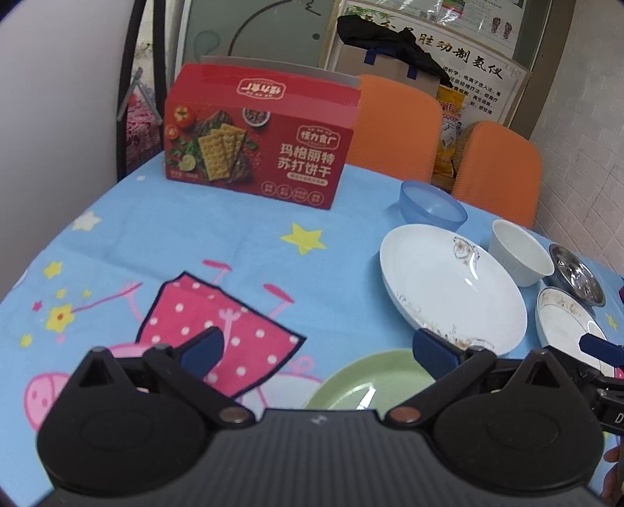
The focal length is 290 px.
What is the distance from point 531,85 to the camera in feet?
3.029

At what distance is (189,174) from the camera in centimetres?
32.9

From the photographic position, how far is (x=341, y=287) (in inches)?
10.38

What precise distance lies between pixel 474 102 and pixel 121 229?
1.421m

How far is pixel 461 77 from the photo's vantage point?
1.013 m

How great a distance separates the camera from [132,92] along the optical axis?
39.1 cm

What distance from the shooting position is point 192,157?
31.4 centimetres

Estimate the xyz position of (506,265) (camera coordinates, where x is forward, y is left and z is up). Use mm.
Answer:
(318, -233, -8)

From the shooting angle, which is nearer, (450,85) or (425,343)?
(425,343)

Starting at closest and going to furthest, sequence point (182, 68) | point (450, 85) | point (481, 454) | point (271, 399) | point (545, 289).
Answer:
point (481, 454)
point (271, 399)
point (182, 68)
point (545, 289)
point (450, 85)

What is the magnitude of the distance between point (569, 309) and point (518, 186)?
719 mm

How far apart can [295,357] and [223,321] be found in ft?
0.197

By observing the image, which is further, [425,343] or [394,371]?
[394,371]

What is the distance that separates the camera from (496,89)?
100.4cm

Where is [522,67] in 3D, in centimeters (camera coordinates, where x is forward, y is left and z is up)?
(87.6, -92.3, 88.9)

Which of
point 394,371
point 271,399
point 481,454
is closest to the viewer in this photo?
point 481,454

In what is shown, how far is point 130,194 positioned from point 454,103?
1.278 metres

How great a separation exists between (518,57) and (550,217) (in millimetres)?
758

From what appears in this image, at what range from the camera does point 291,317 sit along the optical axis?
8.89 inches

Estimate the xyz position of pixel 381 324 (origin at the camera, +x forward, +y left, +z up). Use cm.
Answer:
(24.0, -5.0, -5.5)

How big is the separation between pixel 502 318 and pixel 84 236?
0.448 m

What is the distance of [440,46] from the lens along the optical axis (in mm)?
945

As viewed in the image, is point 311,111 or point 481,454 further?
point 311,111
